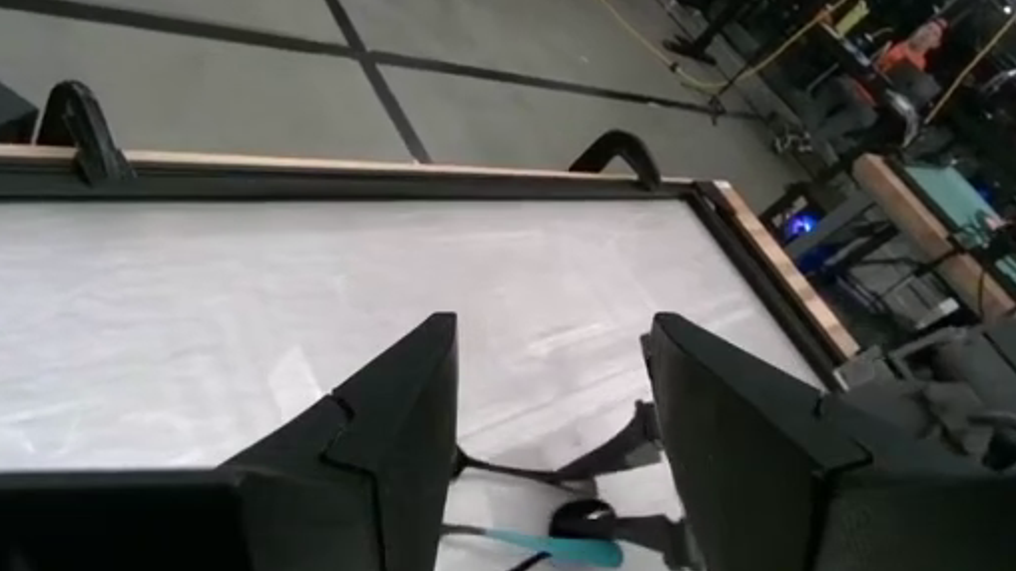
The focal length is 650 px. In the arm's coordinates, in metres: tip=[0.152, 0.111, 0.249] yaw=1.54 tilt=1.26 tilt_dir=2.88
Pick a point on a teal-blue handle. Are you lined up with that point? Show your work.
Teal-blue handle: at (573, 550)
Where the gripper would land if lowered vertically: below the image
Error right in the image ~ 0.212 m
Error up in the image ~ 0.093 m
Image right, in the arm's axes = (cos(yaw), sin(yaw)) = (cos(1.54), sin(1.54)) = (0.031, 1.000)
Image up, in the arm's axes = (-sin(yaw), cos(yaw)) = (-1.000, 0.031)
Move = error right * image right + error up * image up = 0.212 * (0.031, 1.000) + 0.093 * (-1.000, 0.031) = (-0.086, 0.215) m
New position = tip + move = (0.152, 0.111) + (-0.086, 0.215) = (0.066, 0.326) m
Distance to move = sqrt((-0.086)**2 + 0.215**2) = 0.232 m
Lined up (within 0.02 m)? 0.232 >= 0.02, so no
